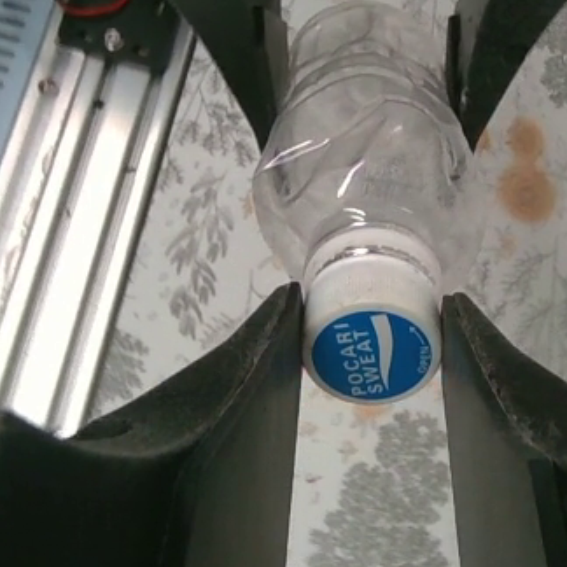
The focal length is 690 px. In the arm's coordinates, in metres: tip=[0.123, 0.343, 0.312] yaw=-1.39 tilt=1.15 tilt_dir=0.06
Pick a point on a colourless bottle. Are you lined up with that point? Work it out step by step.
Colourless bottle: pixel (352, 151)
Spot straight below the gripper: (373, 306)
Offset right in the image ≈ 0.004 m
Offset up in the image ≈ 0.051 m
Image right, in the arm's axes = (cos(yaw), sin(yaw)) = (cos(-1.39), sin(-1.39)) = (0.180, -0.984)
Image up, in the arm's axes = (-sin(yaw), cos(yaw)) = (0.984, 0.180)
Move = offset right · image right + offset up · image up = 0.004 · (0.180, -0.984) + 0.051 · (0.984, 0.180) = (0.051, 0.005) m
New position = tip + move = (0.123, 0.343) + (0.051, 0.005) = (0.174, 0.348) m
Distance to move = √(0.051² + 0.005²) = 0.051 m
Lined up (within 0.02 m)? 0.051 ≥ 0.02, so no
